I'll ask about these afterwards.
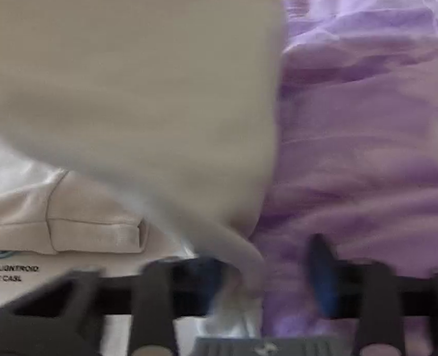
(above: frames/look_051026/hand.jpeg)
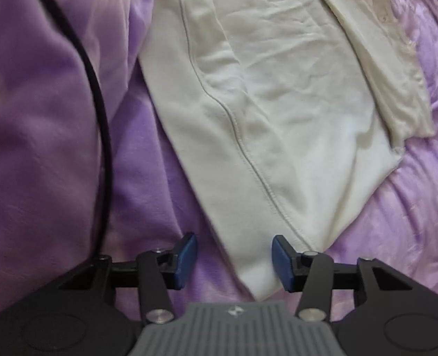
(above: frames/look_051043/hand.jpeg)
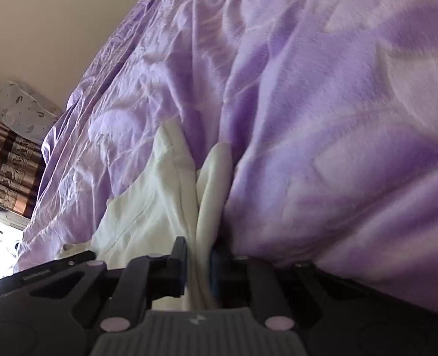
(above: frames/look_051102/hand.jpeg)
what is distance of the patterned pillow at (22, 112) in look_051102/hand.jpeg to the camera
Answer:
159.7 centimeters
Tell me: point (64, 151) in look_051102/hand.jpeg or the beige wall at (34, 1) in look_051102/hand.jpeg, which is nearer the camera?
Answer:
point (64, 151) in look_051102/hand.jpeg
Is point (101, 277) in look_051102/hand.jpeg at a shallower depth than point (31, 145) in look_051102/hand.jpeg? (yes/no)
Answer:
yes
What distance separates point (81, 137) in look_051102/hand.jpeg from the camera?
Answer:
54.6 centimeters
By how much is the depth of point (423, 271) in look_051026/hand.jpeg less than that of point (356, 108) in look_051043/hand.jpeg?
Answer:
19.3 centimeters
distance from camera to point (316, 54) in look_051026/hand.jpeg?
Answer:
22.8 centimeters
